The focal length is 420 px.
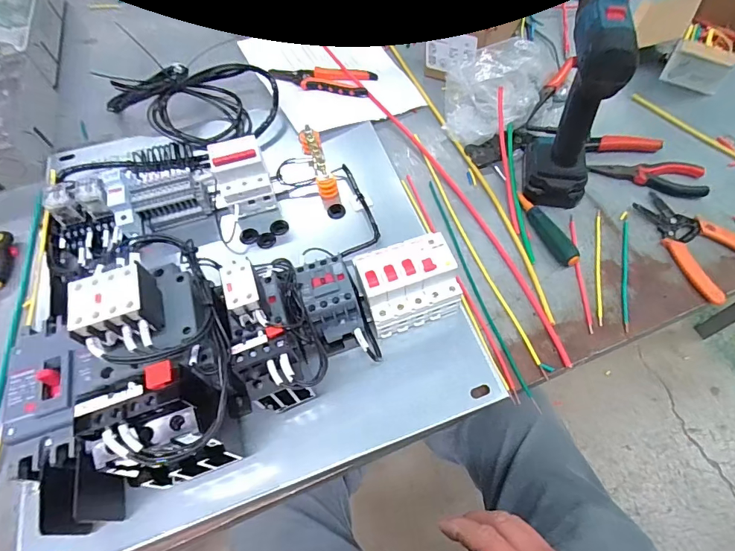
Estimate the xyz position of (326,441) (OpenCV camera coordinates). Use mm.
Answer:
(-38, 162, 415)

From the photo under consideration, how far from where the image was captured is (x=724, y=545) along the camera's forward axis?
31.42 inches

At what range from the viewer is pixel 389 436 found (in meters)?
0.405

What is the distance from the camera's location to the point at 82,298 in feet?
1.007

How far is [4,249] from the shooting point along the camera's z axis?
529 millimetres

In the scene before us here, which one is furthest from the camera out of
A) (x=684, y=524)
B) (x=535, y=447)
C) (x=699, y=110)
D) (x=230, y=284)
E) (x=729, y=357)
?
(x=729, y=357)

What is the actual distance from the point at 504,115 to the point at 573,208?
0.169 metres

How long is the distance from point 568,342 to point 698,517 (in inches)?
30.93

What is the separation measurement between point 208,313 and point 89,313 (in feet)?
0.234

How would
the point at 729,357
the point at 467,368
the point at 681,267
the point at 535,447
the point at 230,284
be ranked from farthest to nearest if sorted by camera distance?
the point at 729,357 > the point at 535,447 > the point at 681,267 > the point at 467,368 > the point at 230,284

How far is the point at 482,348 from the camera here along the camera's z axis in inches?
16.38

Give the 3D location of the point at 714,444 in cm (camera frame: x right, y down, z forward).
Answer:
(81.7, 39.7, 89.6)

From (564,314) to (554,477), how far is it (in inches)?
7.84

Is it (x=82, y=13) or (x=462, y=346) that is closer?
(x=462, y=346)

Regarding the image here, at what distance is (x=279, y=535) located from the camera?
493mm

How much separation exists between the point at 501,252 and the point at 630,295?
0.150 metres

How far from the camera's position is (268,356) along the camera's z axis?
0.329 metres

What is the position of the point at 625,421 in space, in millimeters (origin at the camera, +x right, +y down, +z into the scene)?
(621, 351, 937)

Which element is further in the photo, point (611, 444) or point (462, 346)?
point (611, 444)

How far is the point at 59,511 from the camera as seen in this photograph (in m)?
0.331

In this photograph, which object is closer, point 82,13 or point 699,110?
point 699,110

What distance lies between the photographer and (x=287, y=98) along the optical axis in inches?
25.11

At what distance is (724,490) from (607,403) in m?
0.291
